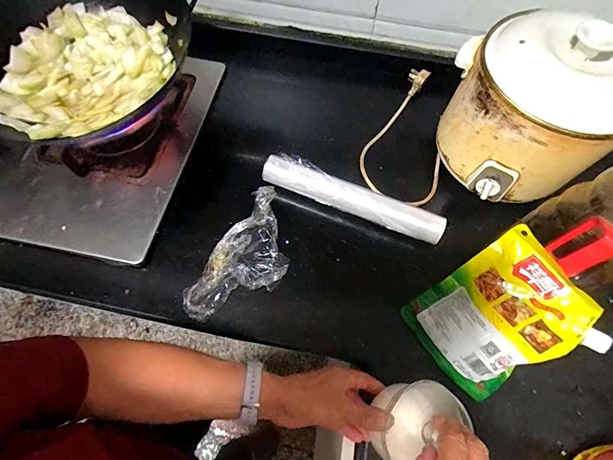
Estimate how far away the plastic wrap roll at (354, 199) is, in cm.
54.8
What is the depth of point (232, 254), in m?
0.501
